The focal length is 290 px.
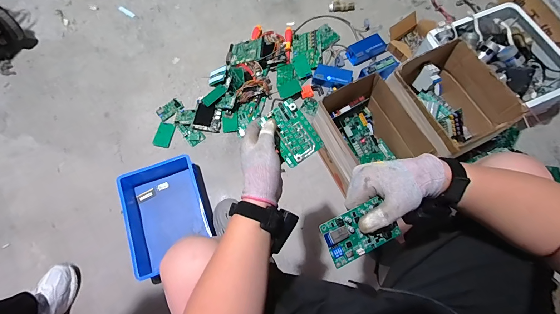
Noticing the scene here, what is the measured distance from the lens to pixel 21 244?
1.01 meters

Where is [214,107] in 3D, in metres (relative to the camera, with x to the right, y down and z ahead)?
(-0.259, -0.195, 1.131)

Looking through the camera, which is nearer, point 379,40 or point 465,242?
point 465,242

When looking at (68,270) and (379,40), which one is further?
(379,40)

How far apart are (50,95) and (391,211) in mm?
1415

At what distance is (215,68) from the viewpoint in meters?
1.21

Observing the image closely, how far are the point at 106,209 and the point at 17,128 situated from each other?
0.54 metres

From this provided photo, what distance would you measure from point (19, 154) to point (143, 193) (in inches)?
21.69

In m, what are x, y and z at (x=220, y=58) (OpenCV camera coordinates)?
(-0.257, -0.424, 1.224)

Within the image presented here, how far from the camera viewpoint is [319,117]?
36.11 inches

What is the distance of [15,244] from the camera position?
1008 millimetres

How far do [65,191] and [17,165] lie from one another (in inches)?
9.32

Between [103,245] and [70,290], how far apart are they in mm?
155

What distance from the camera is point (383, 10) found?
1316 mm

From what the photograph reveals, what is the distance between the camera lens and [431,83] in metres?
0.92

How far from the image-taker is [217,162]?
3.586ft

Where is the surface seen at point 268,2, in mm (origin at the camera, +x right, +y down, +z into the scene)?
(-54, -738, 1358)

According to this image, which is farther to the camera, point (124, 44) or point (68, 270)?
point (124, 44)

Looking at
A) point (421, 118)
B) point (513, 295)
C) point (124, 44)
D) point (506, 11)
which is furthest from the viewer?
point (124, 44)

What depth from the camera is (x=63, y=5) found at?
53.62 inches

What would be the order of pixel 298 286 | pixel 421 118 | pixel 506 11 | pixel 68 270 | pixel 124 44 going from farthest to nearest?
pixel 124 44, pixel 506 11, pixel 68 270, pixel 421 118, pixel 298 286

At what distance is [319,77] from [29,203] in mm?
1193

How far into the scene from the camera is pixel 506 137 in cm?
99.7
